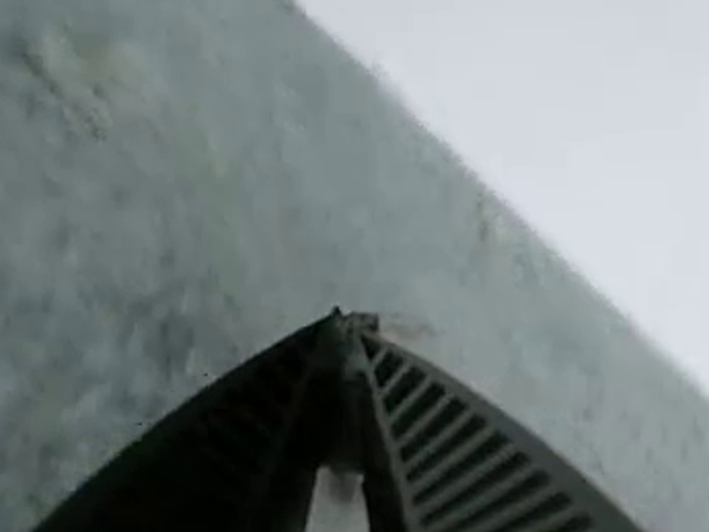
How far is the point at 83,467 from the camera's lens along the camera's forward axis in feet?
0.792

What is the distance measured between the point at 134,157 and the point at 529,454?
0.779 feet

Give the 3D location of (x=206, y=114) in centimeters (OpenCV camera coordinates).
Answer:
(-5.7, -5.9, 35.7)

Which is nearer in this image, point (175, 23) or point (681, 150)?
point (175, 23)

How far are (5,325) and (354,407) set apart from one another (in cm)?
15.6

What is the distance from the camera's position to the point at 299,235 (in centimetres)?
35.7

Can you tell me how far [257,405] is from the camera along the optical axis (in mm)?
116

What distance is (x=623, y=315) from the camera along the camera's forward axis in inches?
21.03

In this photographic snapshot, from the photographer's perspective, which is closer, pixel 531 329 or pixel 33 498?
pixel 33 498

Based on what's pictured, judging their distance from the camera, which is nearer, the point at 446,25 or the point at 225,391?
the point at 225,391

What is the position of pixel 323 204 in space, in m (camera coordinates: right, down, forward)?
(-0.013, -0.025, 0.380)

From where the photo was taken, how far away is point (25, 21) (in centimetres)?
31.3

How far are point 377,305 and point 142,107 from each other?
118 mm

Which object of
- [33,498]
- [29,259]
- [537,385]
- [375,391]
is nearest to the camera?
[375,391]

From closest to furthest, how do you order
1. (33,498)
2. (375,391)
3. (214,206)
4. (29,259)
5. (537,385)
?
1. (375,391)
2. (33,498)
3. (29,259)
4. (214,206)
5. (537,385)

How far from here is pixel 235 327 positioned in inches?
12.05

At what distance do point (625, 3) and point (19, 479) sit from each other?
1.111ft

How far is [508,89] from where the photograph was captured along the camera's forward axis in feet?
1.530

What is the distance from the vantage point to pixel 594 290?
0.525 meters

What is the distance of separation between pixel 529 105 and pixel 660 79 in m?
0.065

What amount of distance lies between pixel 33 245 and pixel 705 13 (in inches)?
12.68

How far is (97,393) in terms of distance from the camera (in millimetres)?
255

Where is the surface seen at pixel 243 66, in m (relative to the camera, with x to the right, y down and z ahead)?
(-0.047, -0.085, 0.392)
